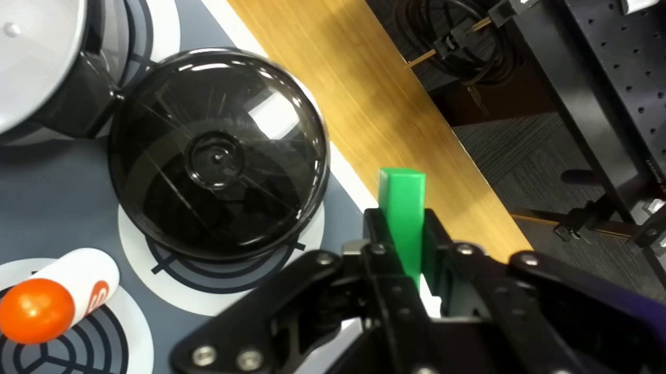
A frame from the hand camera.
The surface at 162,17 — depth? around 20.9 cm
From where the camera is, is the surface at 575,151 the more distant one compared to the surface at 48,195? yes
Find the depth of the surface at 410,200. around 16.3 cm
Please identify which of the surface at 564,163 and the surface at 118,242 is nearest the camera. the surface at 118,242
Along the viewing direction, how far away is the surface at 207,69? around 20.5 cm
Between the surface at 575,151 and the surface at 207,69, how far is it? around 130.2 cm
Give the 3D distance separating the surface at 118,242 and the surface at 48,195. around 4.5 cm
